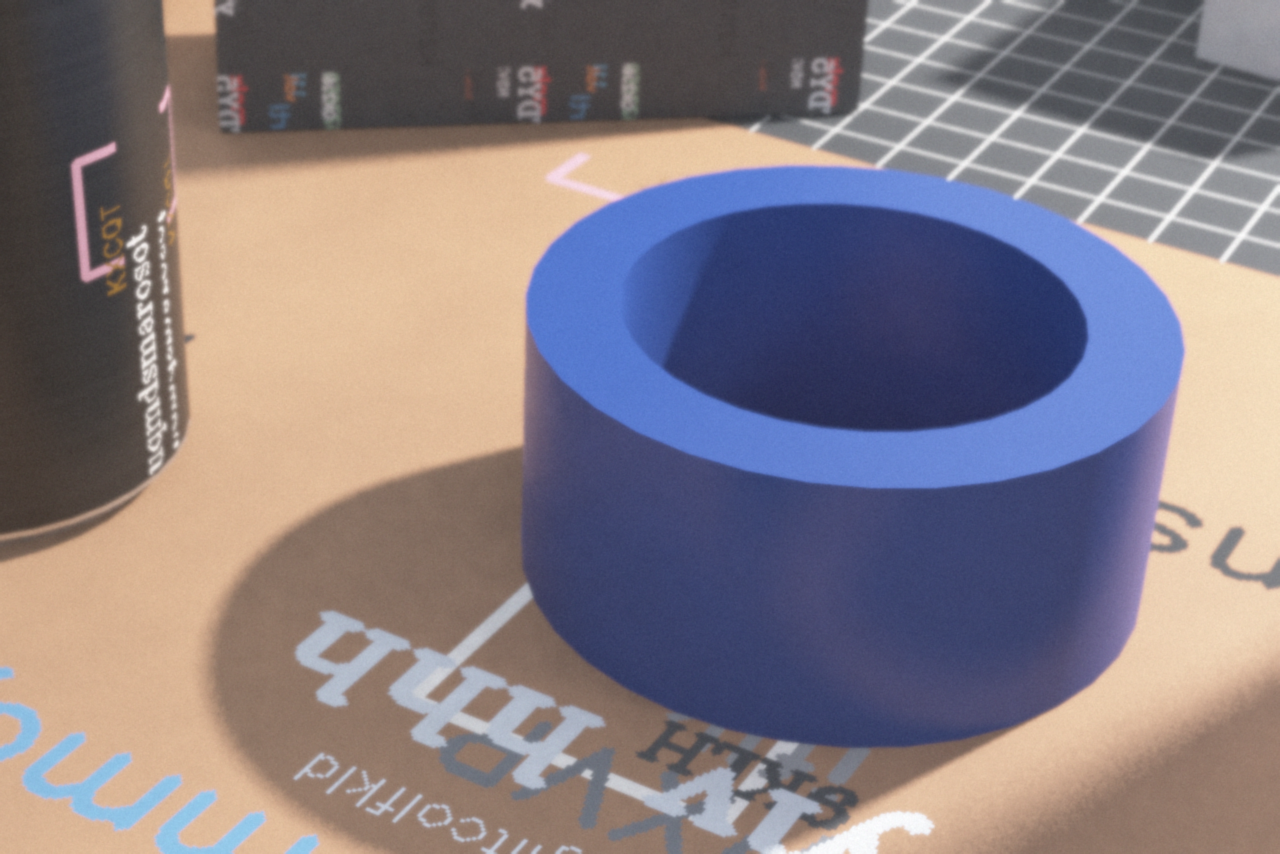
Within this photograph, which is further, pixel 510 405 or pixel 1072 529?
pixel 510 405

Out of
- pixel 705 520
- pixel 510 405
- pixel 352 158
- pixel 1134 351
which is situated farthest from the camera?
pixel 352 158

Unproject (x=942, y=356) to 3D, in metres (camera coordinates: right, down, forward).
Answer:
(0.054, -0.013, 0.447)

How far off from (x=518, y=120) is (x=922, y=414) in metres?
0.157

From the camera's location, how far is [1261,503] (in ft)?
1.473

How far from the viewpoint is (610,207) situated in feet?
1.420

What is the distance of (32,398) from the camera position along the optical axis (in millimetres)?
406

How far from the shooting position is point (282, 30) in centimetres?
55.1

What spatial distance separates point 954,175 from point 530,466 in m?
0.188

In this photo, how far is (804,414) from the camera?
460 mm

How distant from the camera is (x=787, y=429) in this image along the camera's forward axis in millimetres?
373

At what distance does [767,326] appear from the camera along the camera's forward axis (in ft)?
1.472

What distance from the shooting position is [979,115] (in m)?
0.588

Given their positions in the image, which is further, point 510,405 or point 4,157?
point 510,405

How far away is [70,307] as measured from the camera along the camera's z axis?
0.402 m

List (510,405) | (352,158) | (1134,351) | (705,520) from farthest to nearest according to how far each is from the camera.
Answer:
(352,158), (510,405), (1134,351), (705,520)

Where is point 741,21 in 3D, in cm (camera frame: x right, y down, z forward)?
(2.3, -9.2, 56.8)

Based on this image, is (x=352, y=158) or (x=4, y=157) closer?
(x=4, y=157)

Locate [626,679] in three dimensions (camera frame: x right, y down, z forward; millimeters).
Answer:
(-2, 40, 395)

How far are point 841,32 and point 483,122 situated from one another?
8.5cm

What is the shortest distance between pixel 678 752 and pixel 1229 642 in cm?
9.7

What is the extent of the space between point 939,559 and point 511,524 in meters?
0.094

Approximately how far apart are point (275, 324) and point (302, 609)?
96 mm
